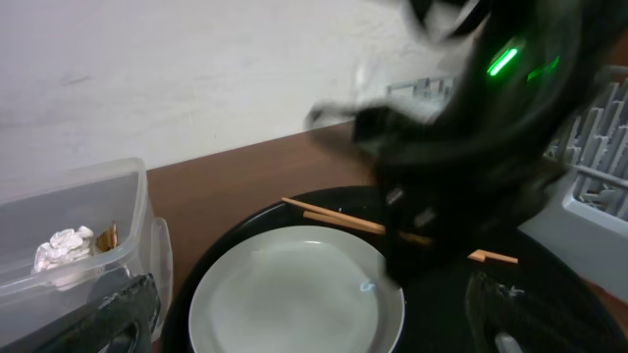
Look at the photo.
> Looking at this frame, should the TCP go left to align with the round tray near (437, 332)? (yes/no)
No
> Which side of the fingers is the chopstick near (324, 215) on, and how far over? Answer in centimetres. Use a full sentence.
With respect to the gripper tips, the lateral displacement of the chopstick near (324, 215) is 1.2 centimetres to the right.
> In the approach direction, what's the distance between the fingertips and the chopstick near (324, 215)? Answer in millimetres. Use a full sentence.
The gripper's remaining advance to be level with the chopstick near (324, 215) is 266 millimetres.
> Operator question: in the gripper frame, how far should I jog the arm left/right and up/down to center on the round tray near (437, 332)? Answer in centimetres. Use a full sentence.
In the gripper's frame, pointing the fingers straight at the round tray near (437, 332) calls for a shift of 10.3 centimetres to the right and 16.1 centimetres down.
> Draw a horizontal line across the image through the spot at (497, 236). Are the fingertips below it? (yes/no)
Yes.
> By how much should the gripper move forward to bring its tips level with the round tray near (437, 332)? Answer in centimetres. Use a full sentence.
The gripper's remaining advance to be level with the round tray near (437, 332) is 11.0 centimetres.
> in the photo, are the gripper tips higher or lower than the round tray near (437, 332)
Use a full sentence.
The gripper tips are higher in the photo.
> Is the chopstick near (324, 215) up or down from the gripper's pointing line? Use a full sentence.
To aim directly at the chopstick near (324, 215), the end effector must shift, in its own frame, down.
